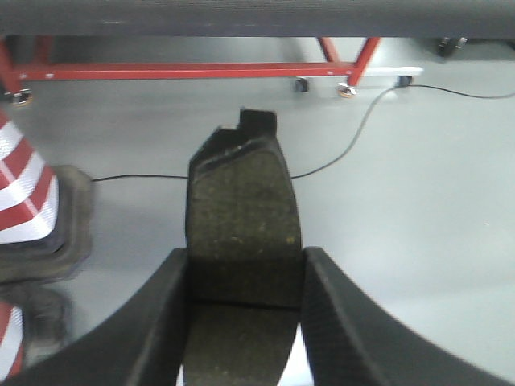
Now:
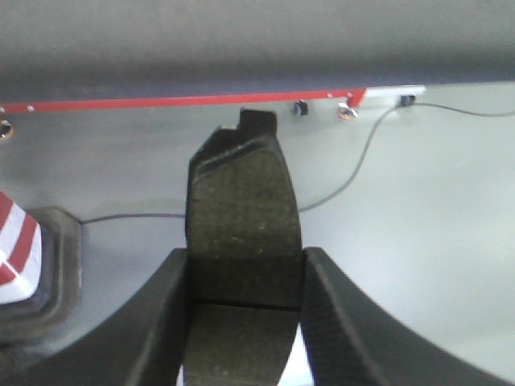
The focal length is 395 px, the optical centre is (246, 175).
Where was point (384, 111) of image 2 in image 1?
[382, 91]
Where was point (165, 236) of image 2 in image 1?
[170, 195]
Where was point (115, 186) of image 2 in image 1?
[125, 149]
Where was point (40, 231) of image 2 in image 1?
[57, 181]
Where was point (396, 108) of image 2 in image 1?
[394, 88]
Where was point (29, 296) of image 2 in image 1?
[45, 238]
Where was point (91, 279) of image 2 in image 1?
[101, 229]
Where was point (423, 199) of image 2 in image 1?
[415, 171]
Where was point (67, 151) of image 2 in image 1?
[82, 117]
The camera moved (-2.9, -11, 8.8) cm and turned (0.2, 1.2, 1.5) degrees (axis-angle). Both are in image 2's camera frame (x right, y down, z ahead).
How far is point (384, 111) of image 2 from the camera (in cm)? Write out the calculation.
Match in image 1: (382, 91)
Lens distortion: small
With the camera's turn undone = (382, 91) rotated by (-0.2, -1.2, -1.5) degrees = (371, 90)
Disparity in y = 90 − 111 = -21 px
Pixels from centre = 90 − 175 = -85 px
Depth = (focal length × move down − pixels from centre × move ahead) / disparity = (395 × (-11) − (-85) × 8.8) / (-21) = (-4345 − (-748)) / (-21) = -3597 / (-21) = 171.3 cm
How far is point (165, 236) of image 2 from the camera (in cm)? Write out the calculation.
Match in image 1: (170, 195)
Lens distortion: small
With the camera's turn undone = (170, 195) rotated by (-0.2, -1.2, -1.5) degrees = (162, 199)
Disparity in y = 199 − 236 = -37 px
Pixels from centre = 199 − 175 = 24 px
Depth = (focal length × move down − pixels from centre × move ahead) / disparity = (395 × (-11) − 24 × 8.8) / (-37) = (-4345 − 211.2) / (-37) = -4556.2 / (-37) = 123.1 cm
